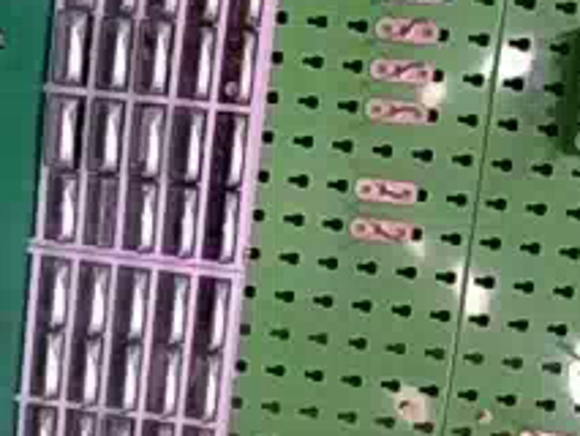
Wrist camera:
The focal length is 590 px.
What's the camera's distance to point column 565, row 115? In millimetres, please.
704 mm

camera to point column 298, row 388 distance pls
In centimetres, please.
76 cm

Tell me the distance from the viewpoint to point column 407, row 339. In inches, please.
29 in

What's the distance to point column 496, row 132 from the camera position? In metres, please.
0.71 m

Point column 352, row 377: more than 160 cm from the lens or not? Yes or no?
no

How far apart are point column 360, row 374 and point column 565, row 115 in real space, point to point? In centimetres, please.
40 cm

